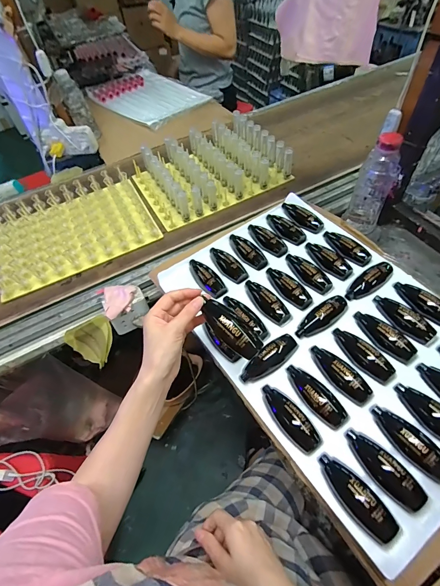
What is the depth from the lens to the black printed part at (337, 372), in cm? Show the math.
Edge pixels: (311, 348), (368, 400)
Physical size across the view ≈ 11.6 cm
Size in pixels = √((368 - 311)² + (400 - 348)²) = 77 px
Focal length ≈ 310 px
Depth = focal length · physical size / size in pixels = 310 · 11.6 / 77 = 46.7 cm
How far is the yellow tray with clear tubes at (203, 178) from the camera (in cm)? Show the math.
Edge pixels: (146, 201), (284, 143)
Physical size across the view ≈ 42.8 cm
Size in pixels = √((284 - 146)² + (201 - 143)²) = 150 px
Depth = focal length · physical size / size in pixels = 310 · 42.8 / 150 = 88.5 cm
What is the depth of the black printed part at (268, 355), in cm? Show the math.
Edge pixels: (243, 382), (292, 337)
Physical size across the view ≈ 10.6 cm
Size in pixels = √((292 - 243)² + (382 - 337)²) = 67 px
Depth = focal length · physical size / size in pixels = 310 · 10.6 / 67 = 49.0 cm
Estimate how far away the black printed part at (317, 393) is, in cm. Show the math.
Edge pixels: (287, 367), (344, 424)
Physical size across the view ≈ 11.7 cm
Size in pixels = √((344 - 287)² + (424 - 367)²) = 81 px
Depth = focal length · physical size / size in pixels = 310 · 11.7 / 81 = 44.8 cm
